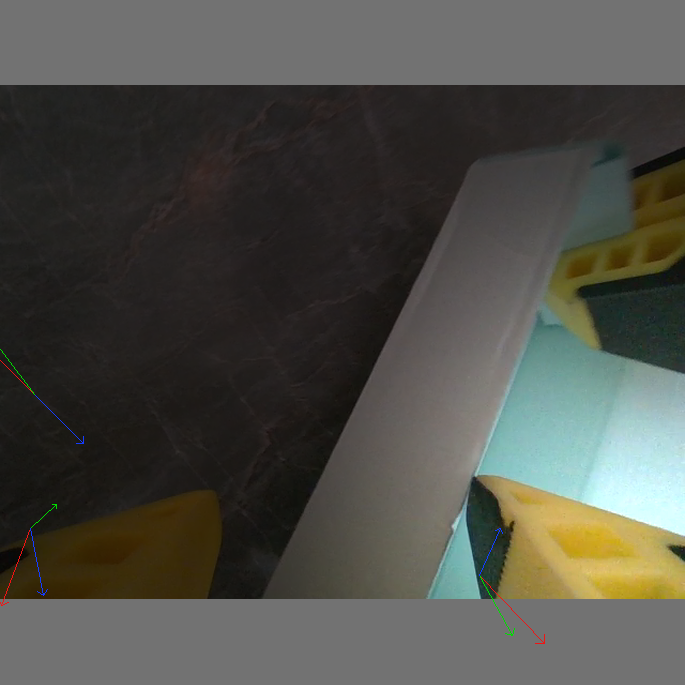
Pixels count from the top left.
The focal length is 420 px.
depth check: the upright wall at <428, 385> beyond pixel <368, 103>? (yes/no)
No.
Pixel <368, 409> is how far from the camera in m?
0.103
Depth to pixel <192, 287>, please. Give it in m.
0.109
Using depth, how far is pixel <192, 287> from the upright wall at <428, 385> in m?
0.065
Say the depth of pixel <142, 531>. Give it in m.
0.071
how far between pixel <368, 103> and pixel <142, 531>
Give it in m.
0.136
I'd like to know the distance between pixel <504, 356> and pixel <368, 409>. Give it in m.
0.034
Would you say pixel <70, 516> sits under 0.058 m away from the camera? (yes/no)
No.
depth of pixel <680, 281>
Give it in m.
0.112
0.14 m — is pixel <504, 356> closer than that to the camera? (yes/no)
Yes.
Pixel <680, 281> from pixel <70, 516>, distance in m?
0.165
